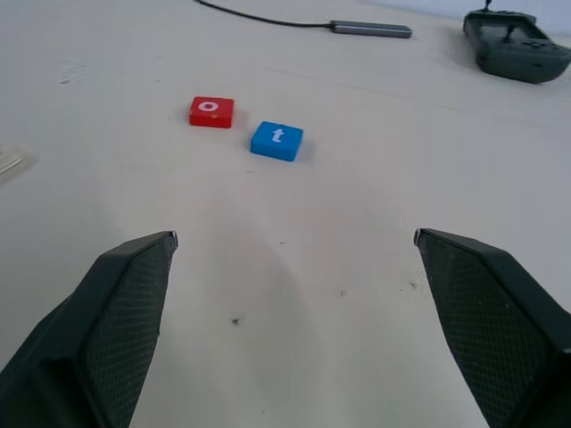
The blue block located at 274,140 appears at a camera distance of 24.4 cm.
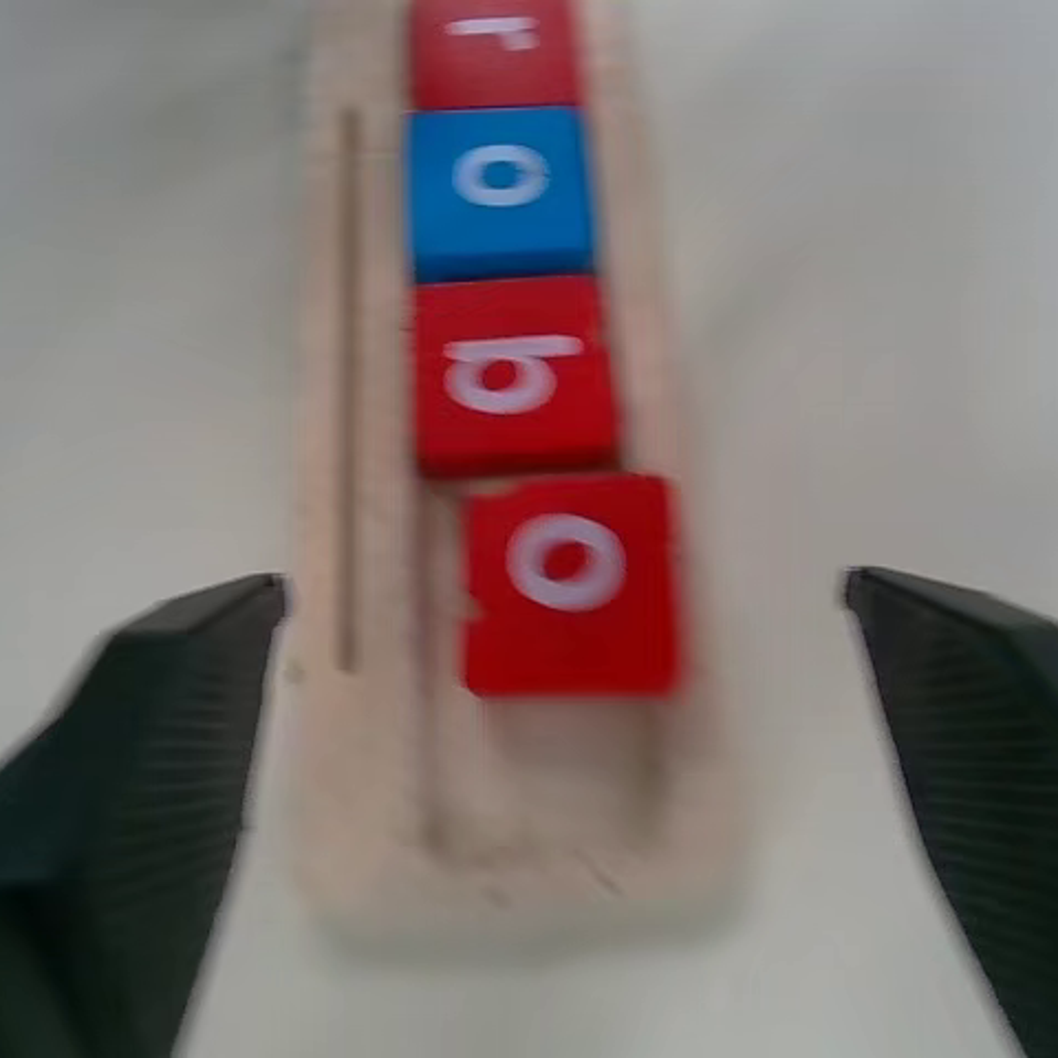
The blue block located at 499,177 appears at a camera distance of 14.5 cm.
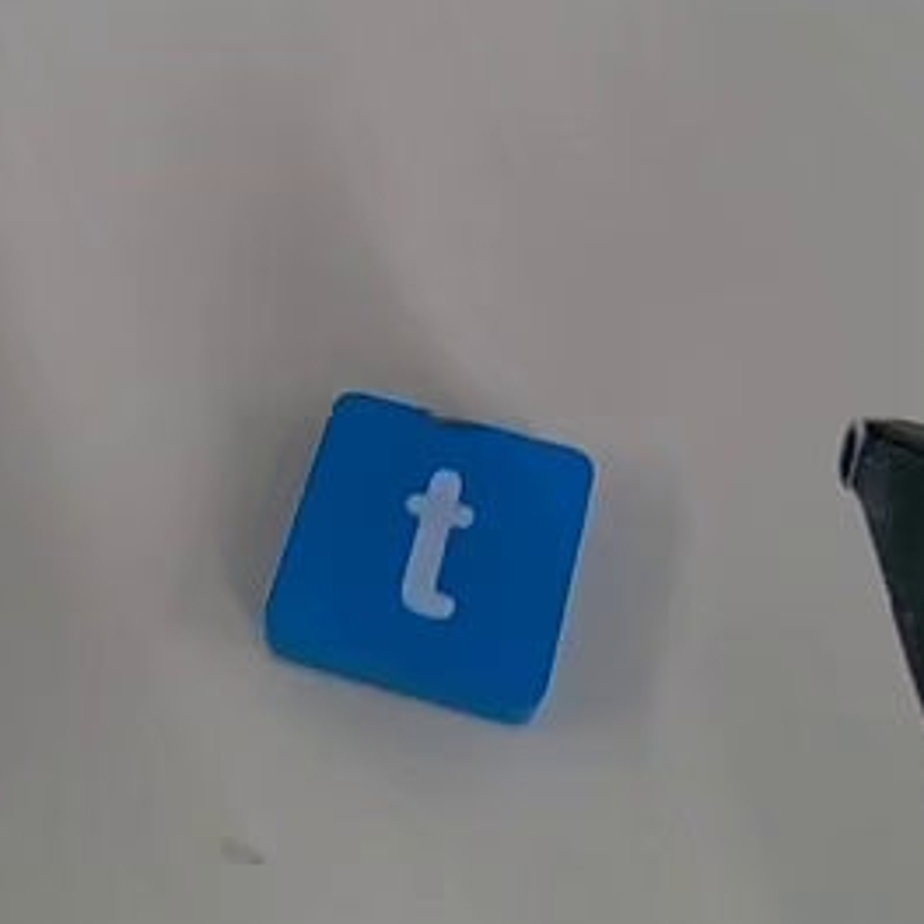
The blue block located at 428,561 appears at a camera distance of 16.1 cm.
